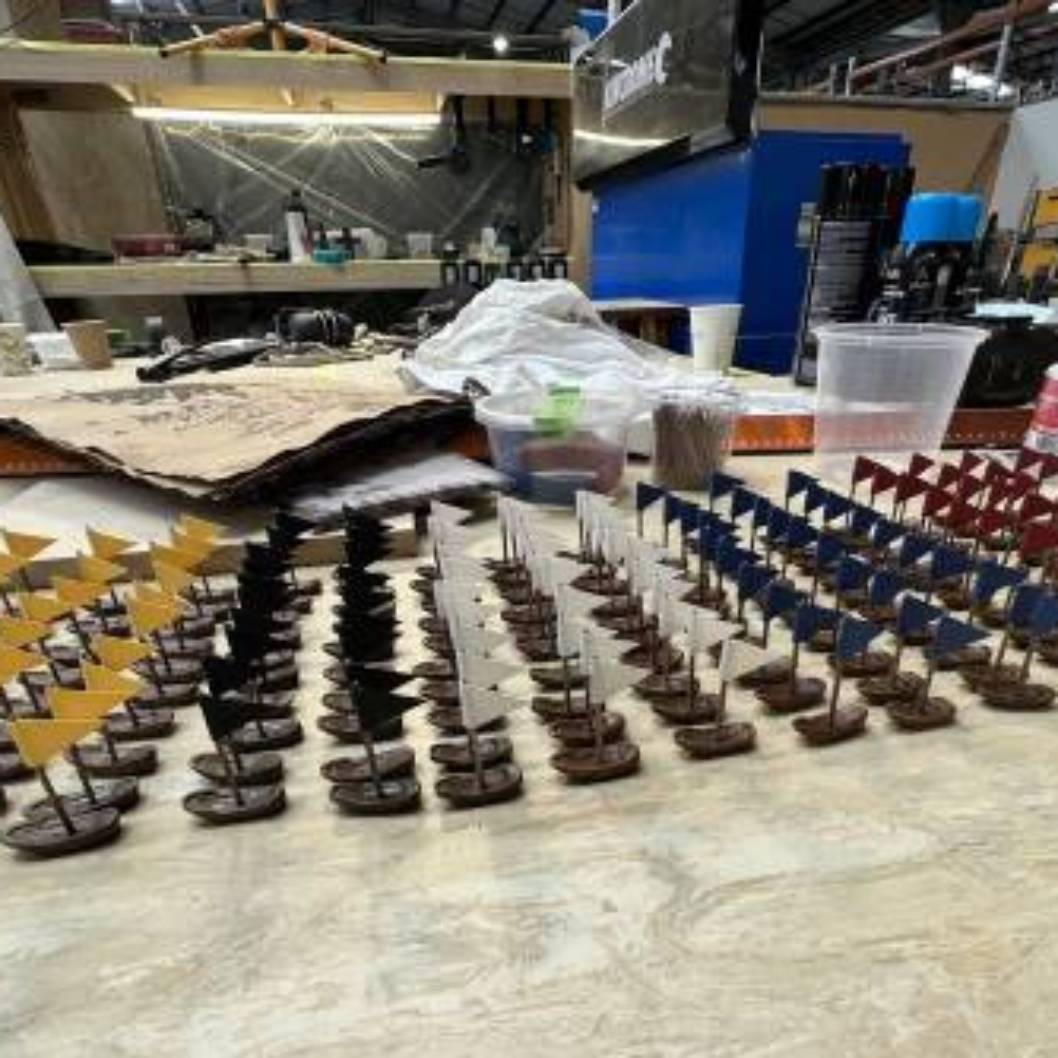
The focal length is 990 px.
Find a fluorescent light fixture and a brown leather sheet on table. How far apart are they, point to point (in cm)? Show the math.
Fluorescent light fixture: at (293, 118), depth ≈ 315.6 cm
Brown leather sheet on table: at (226, 426), depth ≈ 97.5 cm
Difference across the image ≈ 154.7 cm
Depth difference = 315.6 − 97.5 = 218.1 cm
Straight-line distance = √(difference across the image² + depth difference²) = √(154.7² + 218.1²) = 267.4 cm
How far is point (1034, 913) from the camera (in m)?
0.485
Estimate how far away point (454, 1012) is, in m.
0.454
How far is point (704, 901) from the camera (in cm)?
49.7
